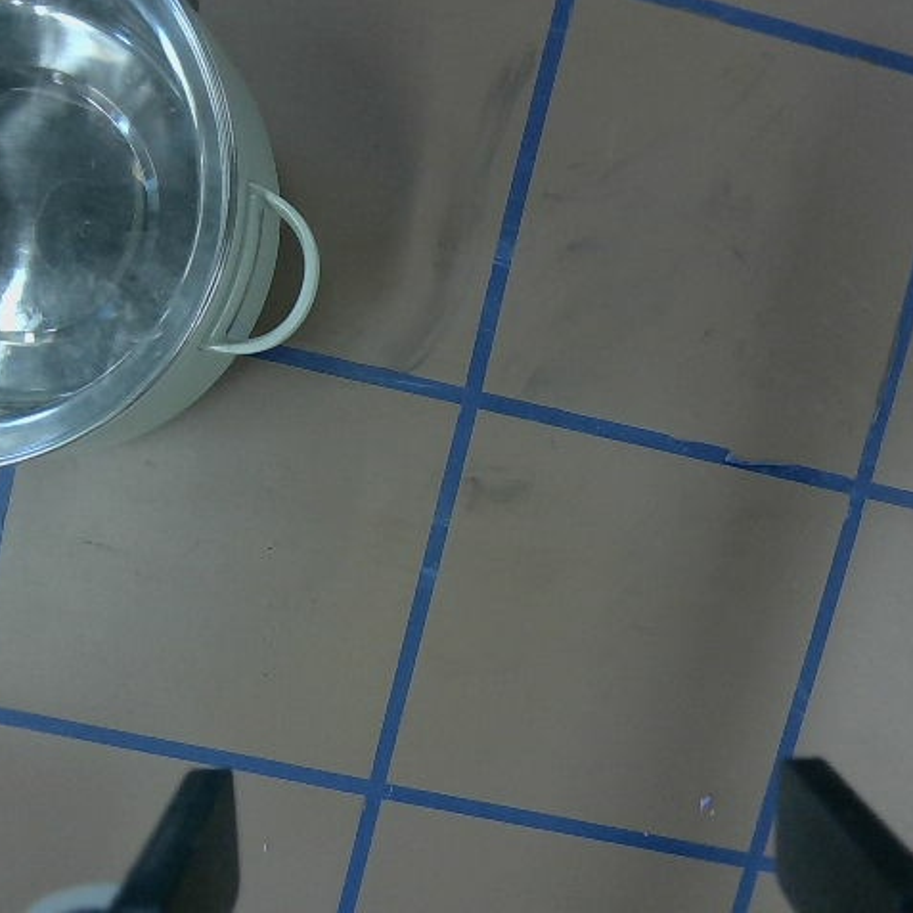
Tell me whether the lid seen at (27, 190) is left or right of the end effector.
Left.
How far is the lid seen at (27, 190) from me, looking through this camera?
15in.
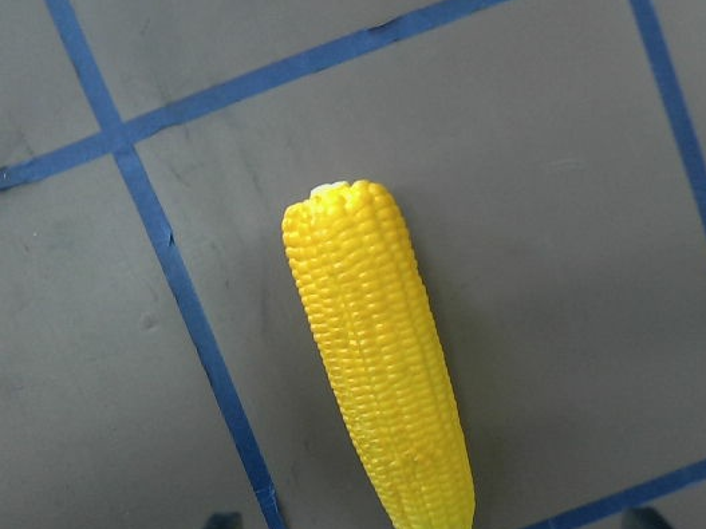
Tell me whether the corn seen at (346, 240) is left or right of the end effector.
Left.
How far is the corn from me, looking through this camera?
9in.
